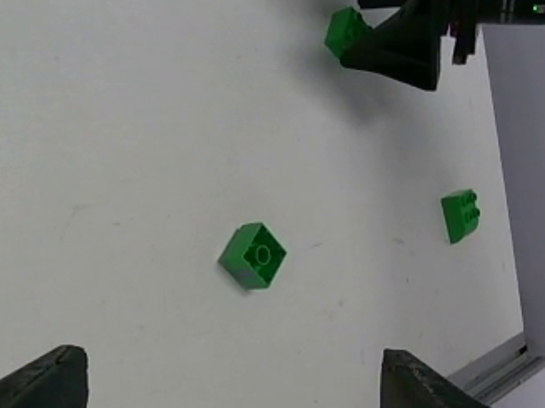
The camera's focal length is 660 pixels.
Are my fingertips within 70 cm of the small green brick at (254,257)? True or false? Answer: True.
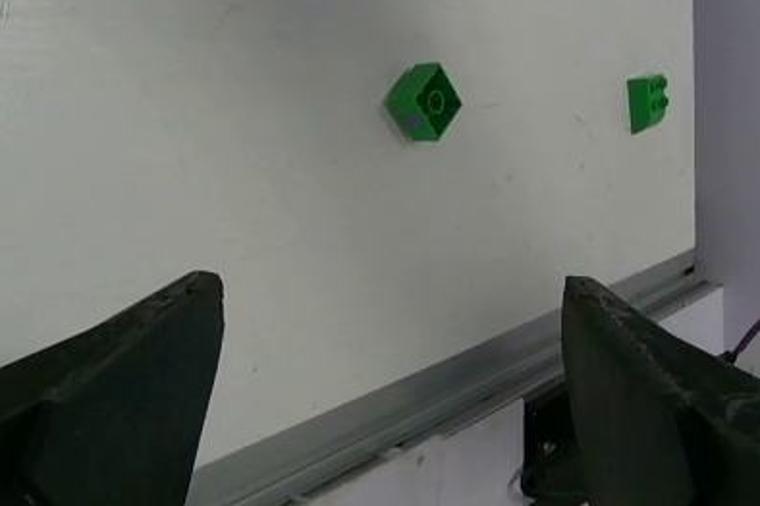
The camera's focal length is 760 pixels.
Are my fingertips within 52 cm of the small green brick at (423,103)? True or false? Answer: True.
